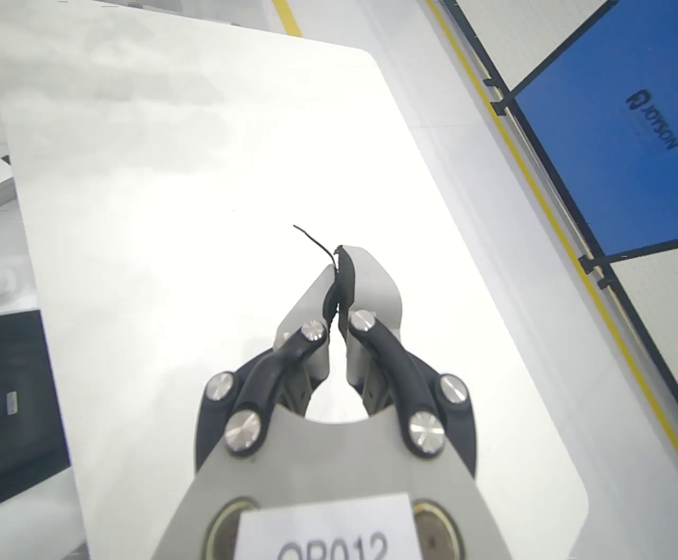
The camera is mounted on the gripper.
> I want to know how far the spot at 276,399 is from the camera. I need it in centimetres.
6.6cm
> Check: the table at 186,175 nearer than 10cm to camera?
No
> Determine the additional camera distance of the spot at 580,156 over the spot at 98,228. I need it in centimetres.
112.6cm
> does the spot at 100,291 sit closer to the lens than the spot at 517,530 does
Yes
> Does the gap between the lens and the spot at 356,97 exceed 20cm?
Yes
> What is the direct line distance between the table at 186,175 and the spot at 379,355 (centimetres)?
34.8cm
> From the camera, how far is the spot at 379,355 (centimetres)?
7.7cm
